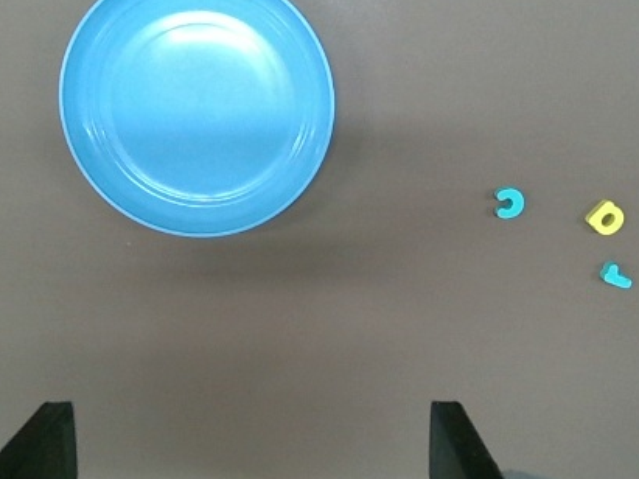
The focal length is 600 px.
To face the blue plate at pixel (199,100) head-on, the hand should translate 2.4 inches left and 4.0 inches up.
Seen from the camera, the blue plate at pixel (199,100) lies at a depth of 17.9 inches.
